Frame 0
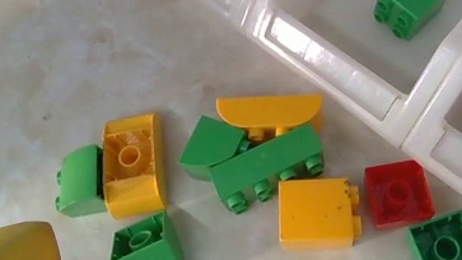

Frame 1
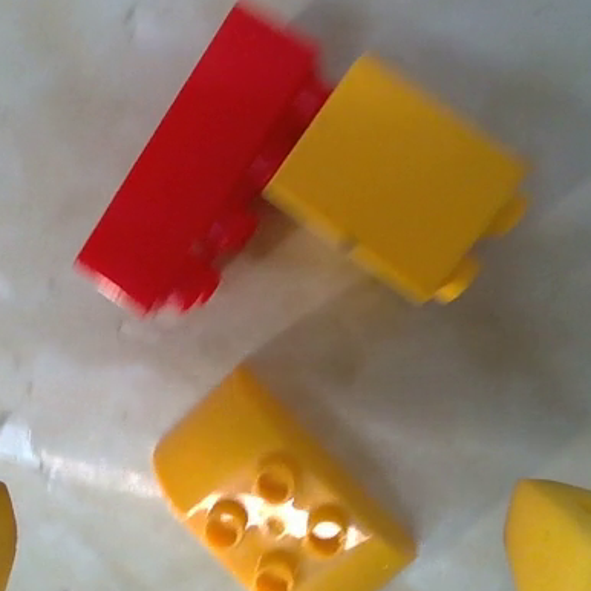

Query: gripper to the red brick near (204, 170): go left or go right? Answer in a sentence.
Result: Relative to my fingers, the red brick near (204, 170) is on my left.
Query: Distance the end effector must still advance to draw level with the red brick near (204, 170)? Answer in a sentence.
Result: Only counting the approach direction, the red brick near (204, 170) is forward of the fingertip plane by 5.0 centimetres.
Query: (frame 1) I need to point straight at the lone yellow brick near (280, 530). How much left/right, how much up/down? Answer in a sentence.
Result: Lining the jaws up with the lone yellow brick near (280, 530) requires a translation of 0.5 centimetres right and 3.5 centimetres down.
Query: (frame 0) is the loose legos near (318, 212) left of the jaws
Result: no
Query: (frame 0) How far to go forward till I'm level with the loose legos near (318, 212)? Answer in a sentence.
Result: The along-axis distance from the fingertips to the loose legos near (318, 212) works out to 13.4 centimetres.
